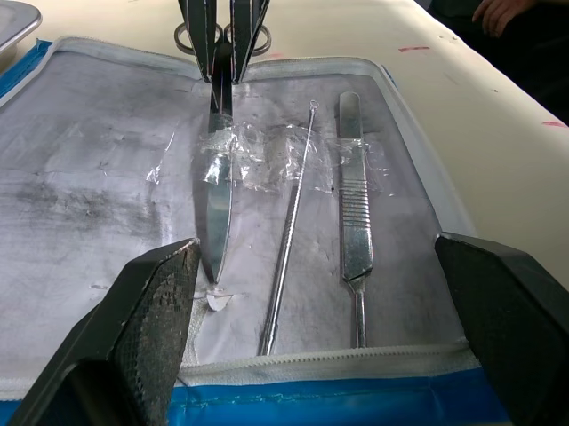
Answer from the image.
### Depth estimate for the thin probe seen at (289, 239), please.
0.100 metres

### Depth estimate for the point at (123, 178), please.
0.112 metres

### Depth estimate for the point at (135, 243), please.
0.098 metres

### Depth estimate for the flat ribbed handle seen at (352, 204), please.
0.107 metres

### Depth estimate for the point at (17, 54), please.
0.181 metres

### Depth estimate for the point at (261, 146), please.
0.124 metres

